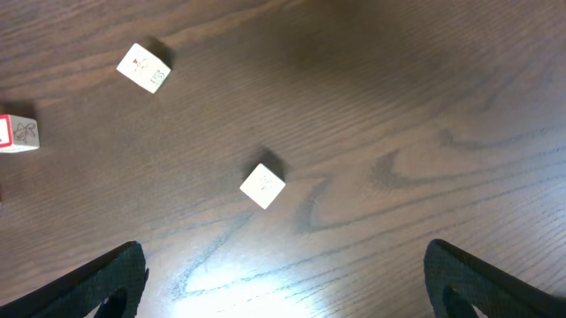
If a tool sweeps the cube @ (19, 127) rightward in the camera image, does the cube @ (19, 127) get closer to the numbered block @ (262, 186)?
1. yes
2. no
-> 1
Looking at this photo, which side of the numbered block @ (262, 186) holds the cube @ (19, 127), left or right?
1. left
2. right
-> 1
